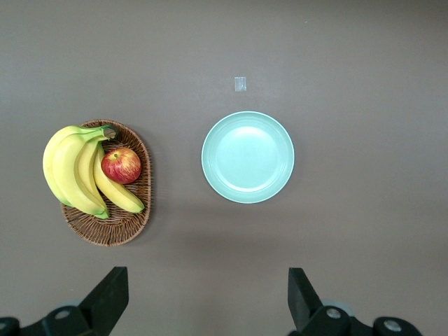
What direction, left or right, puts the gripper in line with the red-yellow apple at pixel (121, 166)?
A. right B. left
B
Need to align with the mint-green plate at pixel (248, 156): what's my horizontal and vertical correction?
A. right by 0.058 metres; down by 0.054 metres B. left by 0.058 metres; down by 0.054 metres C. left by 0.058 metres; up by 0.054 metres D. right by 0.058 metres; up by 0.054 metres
D
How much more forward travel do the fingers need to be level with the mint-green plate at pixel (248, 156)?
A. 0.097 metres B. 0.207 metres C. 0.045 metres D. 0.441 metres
D
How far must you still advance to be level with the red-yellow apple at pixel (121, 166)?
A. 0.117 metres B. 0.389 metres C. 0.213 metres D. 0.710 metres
B
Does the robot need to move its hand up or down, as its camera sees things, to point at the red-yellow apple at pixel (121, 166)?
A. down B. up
B
